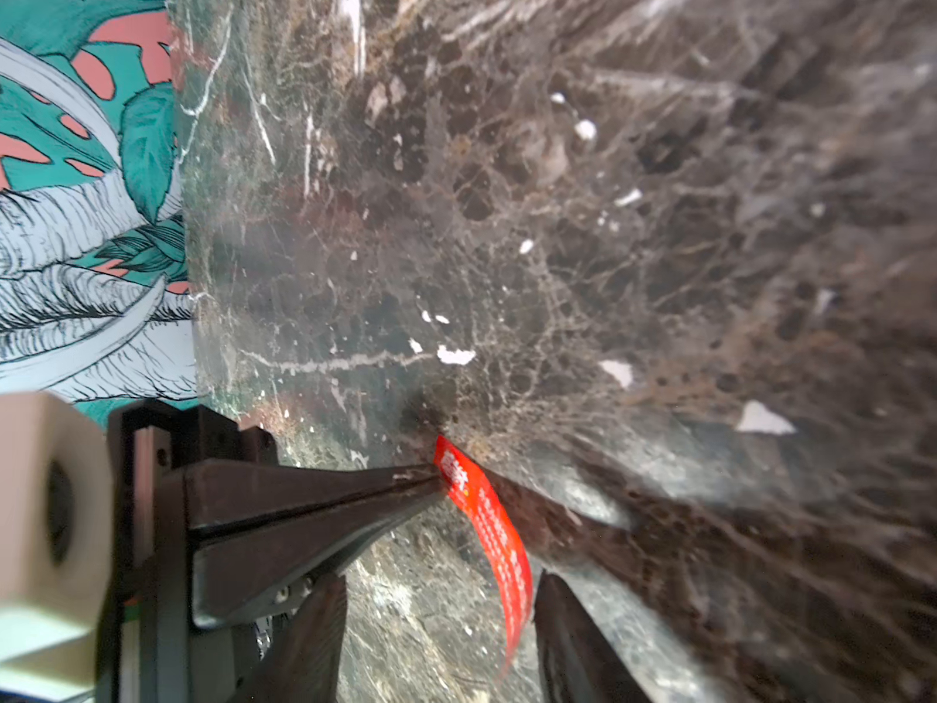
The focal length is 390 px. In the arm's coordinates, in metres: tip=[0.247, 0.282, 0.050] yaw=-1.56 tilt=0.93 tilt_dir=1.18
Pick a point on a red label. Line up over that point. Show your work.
Red label: pixel (471, 491)
Going straight down, the gripper lands at: (536, 530)
Offset right in the image ~ -0.027 m
Offset up in the image ~ 0.001 m
Image right, in the arm's axes = (cos(yaw), sin(yaw)) = (cos(-1.56), sin(-1.56)) = (0.011, -1.000)
Image up, in the arm's axes = (-sin(yaw), cos(yaw)) = (1.000, 0.011)
Move = offset right * image right + offset up * image up = -0.027 * (0.011, -1.000) + 0.001 * (1.000, 0.011) = (0.001, 0.027) m
Target = tip + move = (0.247, 0.282) + (0.001, 0.027) = (0.248, 0.309) m
Distance to move = sqrt(0.001**2 + 0.027**2) = 0.027 m
Lined up before the move (within 0.02 m)? 0.027 >= 0.02, so no
